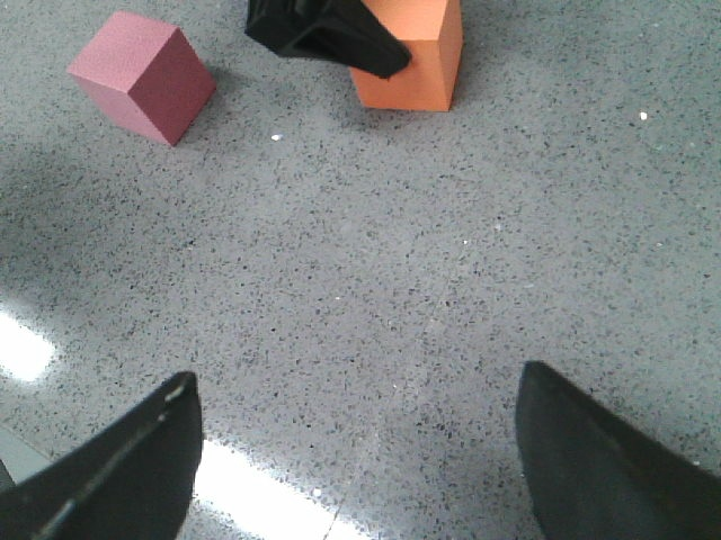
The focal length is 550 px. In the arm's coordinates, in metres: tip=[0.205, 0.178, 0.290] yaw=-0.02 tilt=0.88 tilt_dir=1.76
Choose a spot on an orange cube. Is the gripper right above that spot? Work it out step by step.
Orange cube: at (426, 25)
Where the gripper would land: (461, 491)
Error right in the image: about 0.011 m (measured parallel to the ground, though from here the point appears left of the landing spot)
Error up in the image: about 0.241 m
Image right, in the arm's axes = (cos(yaw), sin(yaw)) = (cos(-0.02), sin(-0.02)) = (1.000, -0.020)
Image up, in the arm's axes = (-sin(yaw), cos(yaw)) = (0.020, 1.000)
Move = error right * image right + error up * image up = 0.011 * (1.000, -0.020) + 0.241 * (0.020, 1.000) = (0.016, 0.241) m
Target = tip + move = (0.205, 0.178) + (0.016, 0.241) = (0.221, 0.419) m
Length of the move = sqrt(0.016^2 + 0.241^2) = 0.242 m
Lined up (within 0.02 m)? 0.242 >= 0.02, so no
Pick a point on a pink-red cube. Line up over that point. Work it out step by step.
Pink-red cube: at (141, 72)
Where the gripper would land: (461, 491)
Error right in the image: about -0.172 m
Error up in the image: about 0.250 m
Image right, in the arm's axes = (cos(yaw), sin(yaw)) = (cos(-0.02), sin(-0.02)) = (1.000, -0.020)
Image up, in the arm's axes = (-sin(yaw), cos(yaw)) = (0.020, 1.000)
Move = error right * image right + error up * image up = -0.172 * (1.000, -0.020) + 0.250 * (0.020, 1.000) = (-0.167, 0.253) m
Target = tip + move = (0.205, 0.178) + (-0.167, 0.253) = (0.038, 0.431) m
Length of the move = sqrt((-0.167)^2 + 0.253^2) = 0.303 m
Lined up before the move (within 0.02 m)? 0.303 >= 0.02, so no
